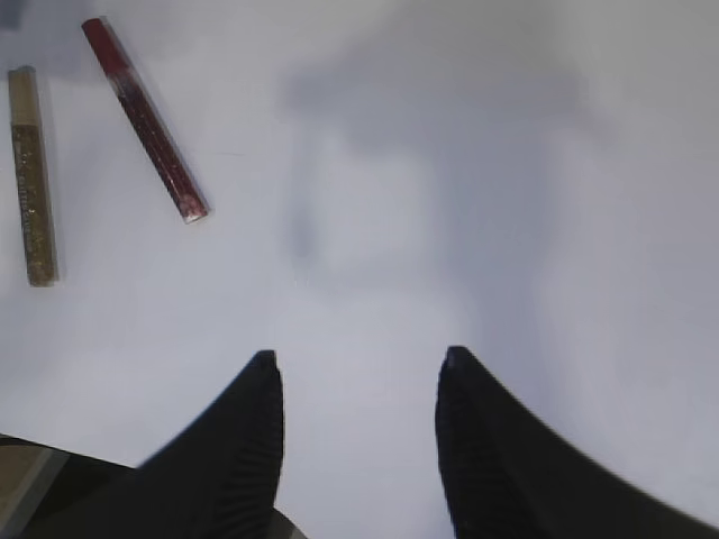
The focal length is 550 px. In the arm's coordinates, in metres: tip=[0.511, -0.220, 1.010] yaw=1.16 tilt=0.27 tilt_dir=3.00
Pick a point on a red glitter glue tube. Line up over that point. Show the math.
Red glitter glue tube: pixel (116, 64)
Spot straight below the gripper: (376, 232)
Gap right in the picture ≈ -0.152 m
Gap up in the picture ≈ 0.099 m
Picture right, in the arm's axes = (cos(yaw), sin(yaw)) = (cos(1.16), sin(1.16)) = (0.399, 0.917)
Picture up, in the arm's axes = (-sin(yaw), cos(yaw)) = (-0.917, 0.399)
Move = gap right * picture right + gap up * picture up = -0.152 * (0.399, 0.917) + 0.099 * (-0.917, 0.399) = (-0.151, -0.100) m
New position = tip + move = (0.511, -0.220) + (-0.151, -0.100) = (0.360, -0.320) m
Distance to move = sqrt((-0.151)^2 + (-0.100)^2) = 0.181 m
Lined up before moving (within 0.02 m)? 0.181 >= 0.02, so no
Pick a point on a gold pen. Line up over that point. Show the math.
Gold pen: pixel (30, 171)
Spot straight below the gripper: (376, 232)
Gap right in the picture ≈ -0.207 m
Gap up in the picture ≈ 0.037 m
Picture right, in the arm's axes = (cos(yaw), sin(yaw)) = (cos(1.16), sin(1.16)) = (0.399, 0.917)
Picture up, in the arm's axes = (-sin(yaw), cos(yaw)) = (-0.917, 0.399)
Move = gap right * picture right + gap up * picture up = -0.207 * (0.399, 0.917) + 0.037 * (-0.917, 0.399) = (-0.117, -0.175) m
New position = tip + move = (0.511, -0.220) + (-0.117, -0.175) = (0.394, -0.395) m
Distance to move = sqrt((-0.117)^2 + (-0.175)^2) = 0.211 m
Lined up before moving (within 0.02 m)? 0.211 >= 0.02, so no
